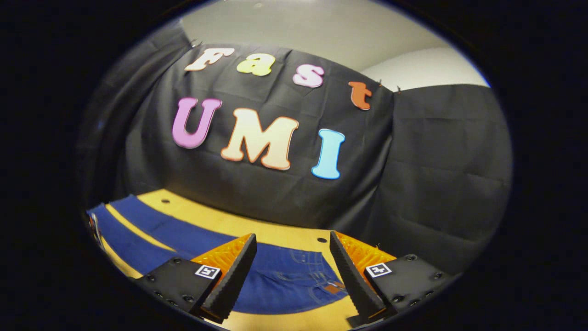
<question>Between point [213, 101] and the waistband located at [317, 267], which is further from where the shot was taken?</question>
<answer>point [213, 101]</answer>
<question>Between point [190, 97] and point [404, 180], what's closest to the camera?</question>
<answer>point [190, 97]</answer>
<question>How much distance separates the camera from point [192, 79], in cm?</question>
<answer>52</answer>
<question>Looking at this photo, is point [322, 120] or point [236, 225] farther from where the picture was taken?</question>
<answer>point [322, 120]</answer>
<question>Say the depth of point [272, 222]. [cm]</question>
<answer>74</answer>
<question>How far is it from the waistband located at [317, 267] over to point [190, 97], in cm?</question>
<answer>106</answer>
